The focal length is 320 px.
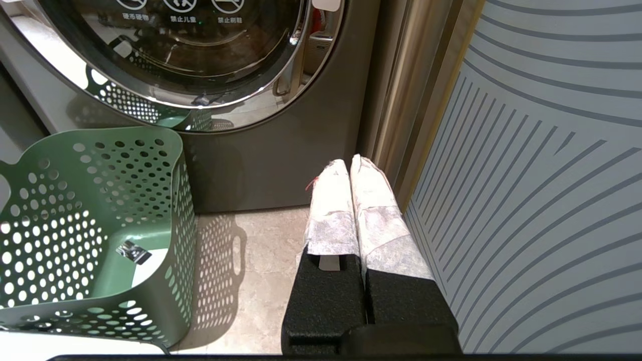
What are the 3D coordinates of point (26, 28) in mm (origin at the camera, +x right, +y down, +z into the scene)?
(-470, -241, 510)

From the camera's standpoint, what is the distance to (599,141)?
0.160m

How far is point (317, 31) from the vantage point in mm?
568

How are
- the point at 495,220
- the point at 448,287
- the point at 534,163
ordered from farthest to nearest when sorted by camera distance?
the point at 448,287 > the point at 495,220 > the point at 534,163

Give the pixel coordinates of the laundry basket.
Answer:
(100,200)

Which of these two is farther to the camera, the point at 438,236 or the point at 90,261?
the point at 90,261

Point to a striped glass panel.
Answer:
(526, 176)

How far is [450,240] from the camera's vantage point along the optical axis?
1.031ft

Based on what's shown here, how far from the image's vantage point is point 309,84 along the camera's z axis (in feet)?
2.088

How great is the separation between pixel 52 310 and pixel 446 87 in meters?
0.543

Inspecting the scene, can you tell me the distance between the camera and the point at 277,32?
571mm

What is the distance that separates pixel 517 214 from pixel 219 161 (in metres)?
0.651

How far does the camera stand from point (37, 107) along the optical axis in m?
0.628

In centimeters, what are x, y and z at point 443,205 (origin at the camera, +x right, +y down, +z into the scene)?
(12.0, 2.4, 32.4)

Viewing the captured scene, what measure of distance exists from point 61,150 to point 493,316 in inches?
30.74

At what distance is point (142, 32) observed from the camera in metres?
0.539

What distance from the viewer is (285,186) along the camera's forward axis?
845 millimetres

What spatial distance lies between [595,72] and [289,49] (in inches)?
19.96

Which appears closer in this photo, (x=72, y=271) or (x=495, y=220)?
(x=495, y=220)
